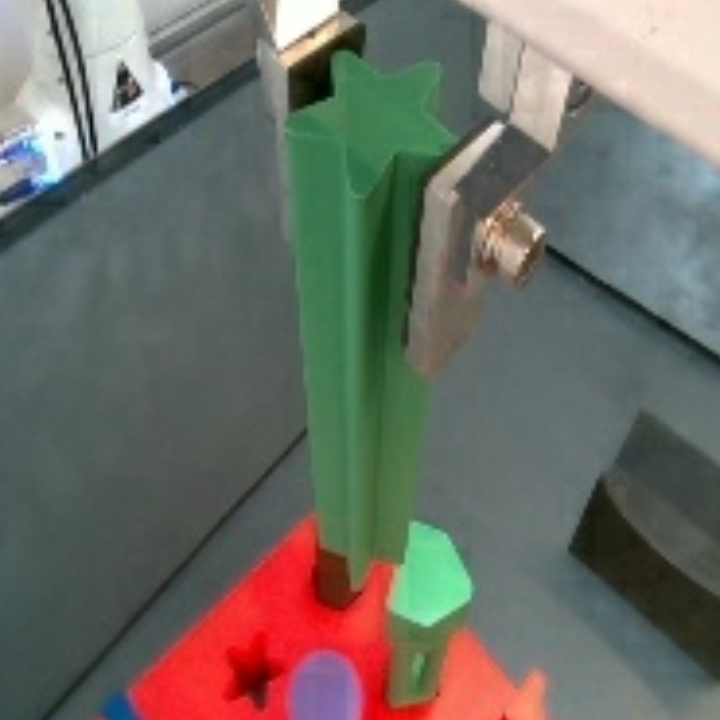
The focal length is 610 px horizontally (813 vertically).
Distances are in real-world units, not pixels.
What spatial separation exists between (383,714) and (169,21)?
92.0 centimetres

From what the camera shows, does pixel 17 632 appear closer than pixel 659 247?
Yes

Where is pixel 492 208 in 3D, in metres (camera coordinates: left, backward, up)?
(-0.023, -0.109, 0.020)

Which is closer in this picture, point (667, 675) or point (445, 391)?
point (667, 675)

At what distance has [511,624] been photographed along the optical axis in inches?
17.32

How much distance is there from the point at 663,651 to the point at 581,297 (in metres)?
0.280

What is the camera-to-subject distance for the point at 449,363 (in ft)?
1.876

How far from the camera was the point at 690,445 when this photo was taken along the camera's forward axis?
48.5cm

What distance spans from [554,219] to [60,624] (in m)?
0.536

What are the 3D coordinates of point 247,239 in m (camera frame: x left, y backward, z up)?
(0.092, -0.496, 0.073)

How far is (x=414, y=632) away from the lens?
0.945 ft

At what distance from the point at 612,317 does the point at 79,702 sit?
0.531m

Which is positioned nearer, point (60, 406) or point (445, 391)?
point (60, 406)

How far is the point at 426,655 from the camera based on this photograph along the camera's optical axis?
1.079 ft

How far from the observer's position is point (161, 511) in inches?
17.41

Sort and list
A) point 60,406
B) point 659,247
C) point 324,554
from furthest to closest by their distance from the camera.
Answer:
point 659,247, point 60,406, point 324,554

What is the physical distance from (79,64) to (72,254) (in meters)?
0.178

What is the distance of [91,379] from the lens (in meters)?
0.419

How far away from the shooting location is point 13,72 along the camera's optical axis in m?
0.831

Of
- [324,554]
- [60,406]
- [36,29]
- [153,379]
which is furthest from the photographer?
[36,29]

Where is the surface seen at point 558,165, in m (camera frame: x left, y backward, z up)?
(-0.207, -0.651, 0.152)

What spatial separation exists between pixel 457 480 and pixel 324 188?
0.399 metres

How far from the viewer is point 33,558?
39.0 cm
